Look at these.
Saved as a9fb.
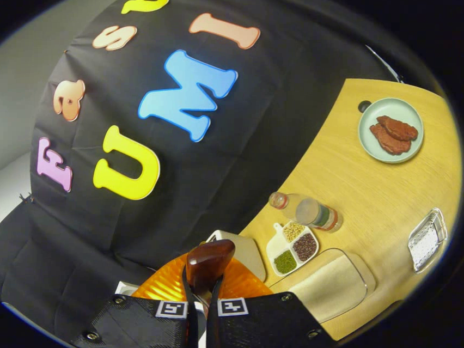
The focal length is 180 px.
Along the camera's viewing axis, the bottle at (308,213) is 293 millimeters out.
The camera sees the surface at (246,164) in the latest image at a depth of 659 millimeters.
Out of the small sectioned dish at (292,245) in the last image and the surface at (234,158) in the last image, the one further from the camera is the surface at (234,158) in the last image.
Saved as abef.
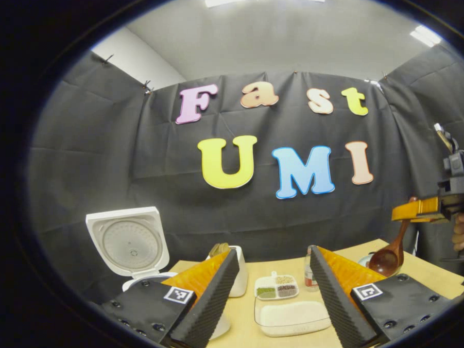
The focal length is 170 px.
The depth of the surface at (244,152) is 949 millimeters.
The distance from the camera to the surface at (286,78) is 967 millimeters.
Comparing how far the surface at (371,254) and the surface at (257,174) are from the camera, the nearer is the surface at (371,254).
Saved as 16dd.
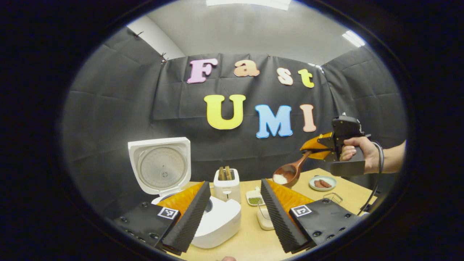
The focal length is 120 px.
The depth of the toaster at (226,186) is 520 millimeters.
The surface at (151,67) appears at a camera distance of 762 millimeters.
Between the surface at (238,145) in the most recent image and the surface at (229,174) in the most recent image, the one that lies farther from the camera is the surface at (238,145) in the most recent image.
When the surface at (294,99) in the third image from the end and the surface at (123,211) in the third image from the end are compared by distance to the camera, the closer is the surface at (294,99) in the third image from the end.
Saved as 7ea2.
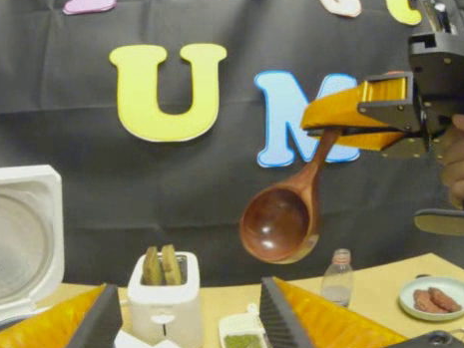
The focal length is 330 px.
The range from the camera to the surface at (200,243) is 974 millimeters.
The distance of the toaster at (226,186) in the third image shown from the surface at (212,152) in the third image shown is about 463 millimeters.
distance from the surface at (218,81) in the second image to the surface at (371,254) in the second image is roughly 1553 millimeters
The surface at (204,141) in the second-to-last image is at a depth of 941 millimeters.
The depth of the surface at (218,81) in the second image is 1039 millimeters.
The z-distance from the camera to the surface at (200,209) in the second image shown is 954 millimeters.
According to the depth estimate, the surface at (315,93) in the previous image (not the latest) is 1004 millimeters from the camera.
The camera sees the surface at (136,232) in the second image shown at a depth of 430 millimeters.
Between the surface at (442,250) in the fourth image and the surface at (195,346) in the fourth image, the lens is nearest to the surface at (195,346) in the fourth image.
